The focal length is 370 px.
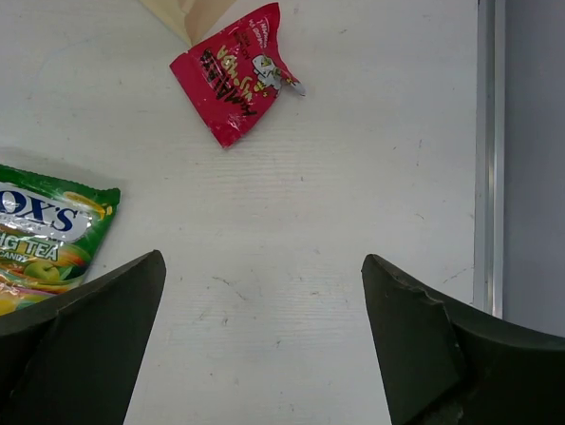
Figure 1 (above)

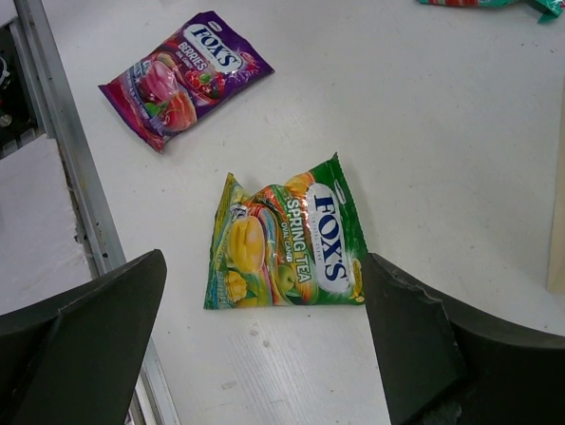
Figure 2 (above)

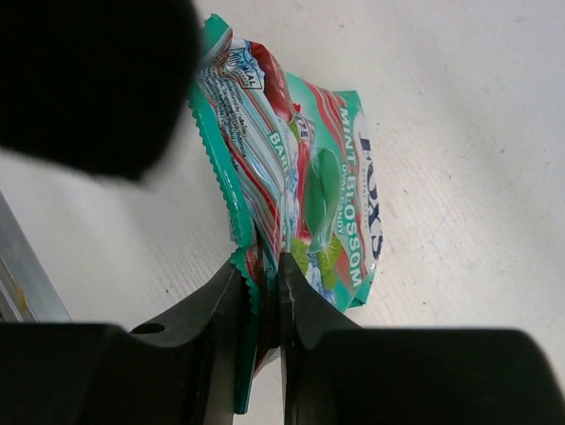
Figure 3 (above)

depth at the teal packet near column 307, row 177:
6 in
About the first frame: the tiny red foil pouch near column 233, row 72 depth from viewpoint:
12 in
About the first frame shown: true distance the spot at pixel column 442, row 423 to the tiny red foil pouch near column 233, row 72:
11 in
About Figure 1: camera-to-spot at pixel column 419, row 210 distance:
13 in
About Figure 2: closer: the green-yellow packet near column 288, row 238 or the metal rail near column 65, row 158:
The green-yellow packet
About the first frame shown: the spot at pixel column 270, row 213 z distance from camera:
13 in
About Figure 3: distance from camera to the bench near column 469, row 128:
10 in
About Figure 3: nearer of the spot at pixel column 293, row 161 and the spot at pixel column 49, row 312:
The spot at pixel column 293, row 161
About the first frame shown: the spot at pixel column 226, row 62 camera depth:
12 in
